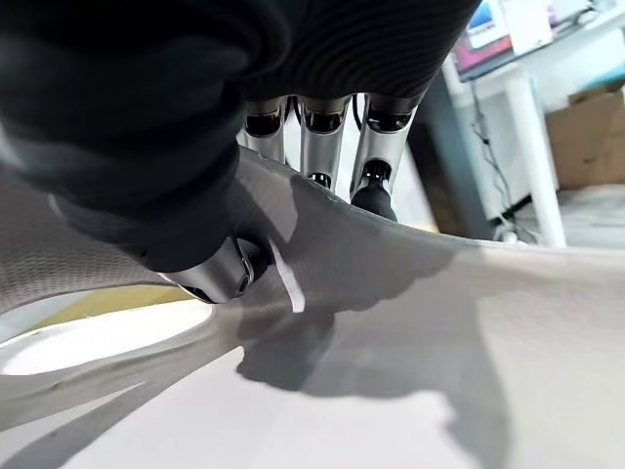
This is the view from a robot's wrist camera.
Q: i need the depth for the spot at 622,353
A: 7.9 centimetres
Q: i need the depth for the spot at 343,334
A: 11.0 centimetres
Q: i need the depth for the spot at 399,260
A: 11.1 centimetres
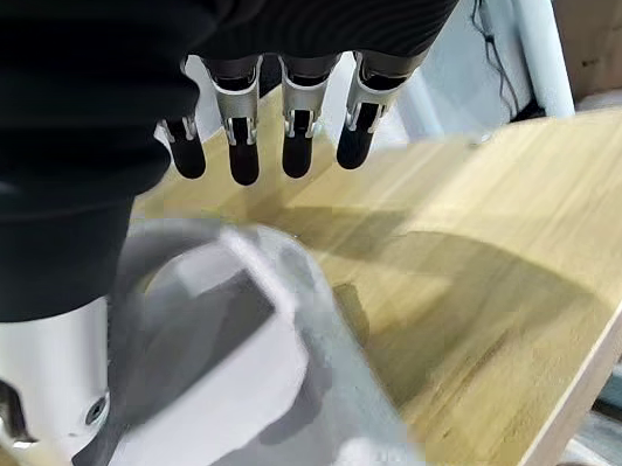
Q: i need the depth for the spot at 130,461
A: 13.4 centimetres
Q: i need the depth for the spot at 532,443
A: 12.3 centimetres
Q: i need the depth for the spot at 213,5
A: 5.3 centimetres
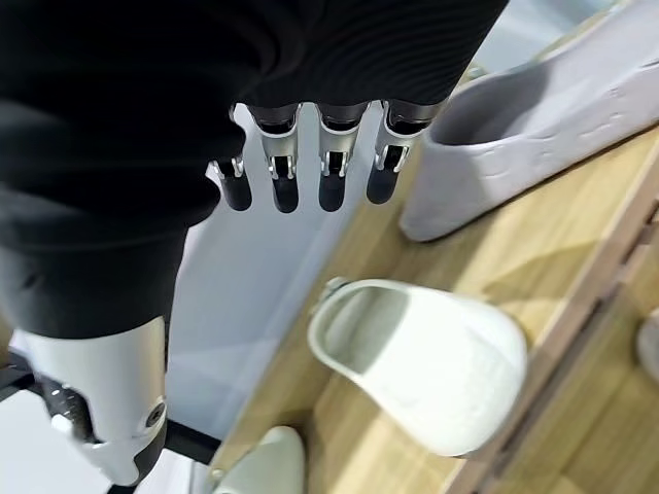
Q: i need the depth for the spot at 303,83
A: 7.3 centimetres
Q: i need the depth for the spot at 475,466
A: 17.8 centimetres
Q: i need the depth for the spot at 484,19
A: 6.3 centimetres
